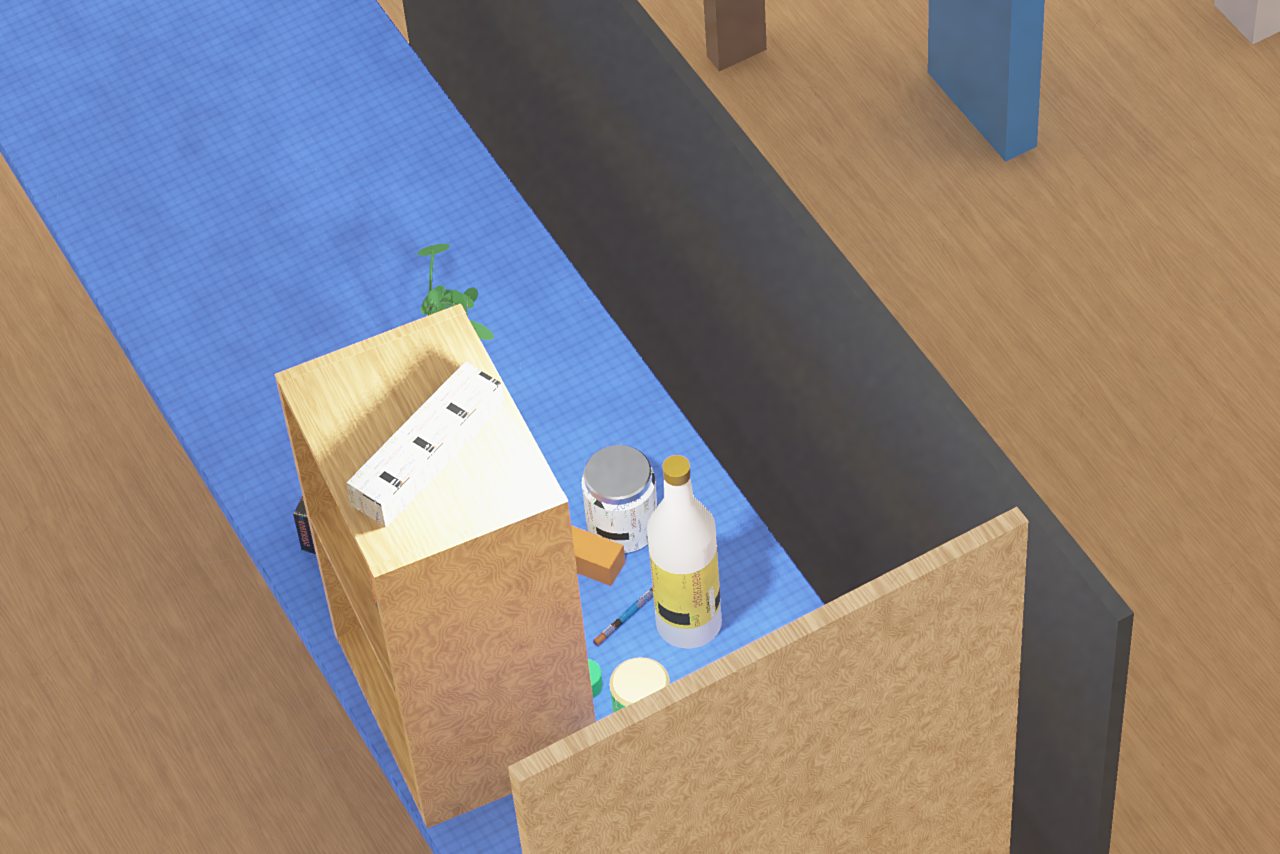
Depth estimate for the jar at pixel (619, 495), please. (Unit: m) around 3.92 m
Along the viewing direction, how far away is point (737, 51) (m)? around 5.70 m
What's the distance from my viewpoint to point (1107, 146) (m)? around 5.57 m
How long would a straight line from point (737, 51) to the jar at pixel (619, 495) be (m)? around 1.92 m
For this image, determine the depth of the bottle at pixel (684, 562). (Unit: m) around 3.79 m
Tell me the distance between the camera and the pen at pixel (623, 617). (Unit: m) around 3.94 m
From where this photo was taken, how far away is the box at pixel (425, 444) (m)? around 3.46 m
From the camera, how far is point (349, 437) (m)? around 3.52 m
